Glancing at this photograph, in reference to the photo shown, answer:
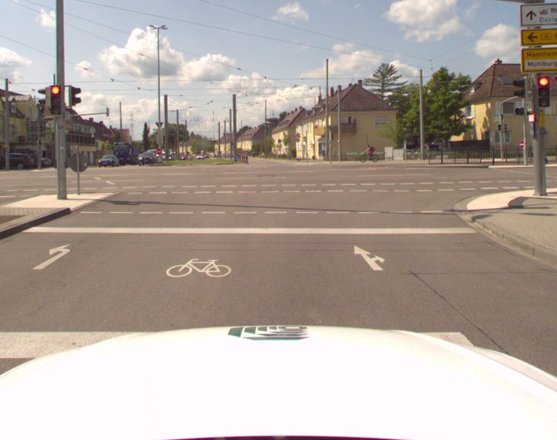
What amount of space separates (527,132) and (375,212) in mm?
44668

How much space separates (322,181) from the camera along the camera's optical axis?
18189 mm

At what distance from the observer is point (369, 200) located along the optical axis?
13046 mm

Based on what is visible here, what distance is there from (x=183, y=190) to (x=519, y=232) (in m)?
10.5

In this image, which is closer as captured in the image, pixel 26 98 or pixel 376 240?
pixel 376 240

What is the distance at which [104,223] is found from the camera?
31.0 feet

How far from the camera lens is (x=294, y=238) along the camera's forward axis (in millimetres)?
7980

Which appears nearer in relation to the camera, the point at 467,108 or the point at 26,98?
the point at 467,108

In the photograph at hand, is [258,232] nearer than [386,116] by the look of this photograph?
Yes

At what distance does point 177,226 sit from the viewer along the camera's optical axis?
29.6 feet

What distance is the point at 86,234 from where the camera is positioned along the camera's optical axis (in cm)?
828

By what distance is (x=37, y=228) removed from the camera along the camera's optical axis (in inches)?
345

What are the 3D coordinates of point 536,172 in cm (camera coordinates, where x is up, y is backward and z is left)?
(210, -2109, -1104)

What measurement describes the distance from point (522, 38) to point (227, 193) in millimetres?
9163

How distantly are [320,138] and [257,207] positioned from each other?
57.1 meters

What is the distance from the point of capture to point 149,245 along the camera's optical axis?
7.48m

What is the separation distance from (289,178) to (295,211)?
8728 mm

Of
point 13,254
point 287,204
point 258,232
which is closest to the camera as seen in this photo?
point 13,254

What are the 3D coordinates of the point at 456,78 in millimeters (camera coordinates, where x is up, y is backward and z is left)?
(14055, -47772, -17950)

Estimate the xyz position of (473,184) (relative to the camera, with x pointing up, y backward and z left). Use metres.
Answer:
(1.25, -16.68, -6.62)

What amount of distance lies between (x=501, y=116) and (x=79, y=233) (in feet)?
143

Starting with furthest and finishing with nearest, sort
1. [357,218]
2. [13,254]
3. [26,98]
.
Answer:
[26,98] → [357,218] → [13,254]

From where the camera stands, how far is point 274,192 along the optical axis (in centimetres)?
1483
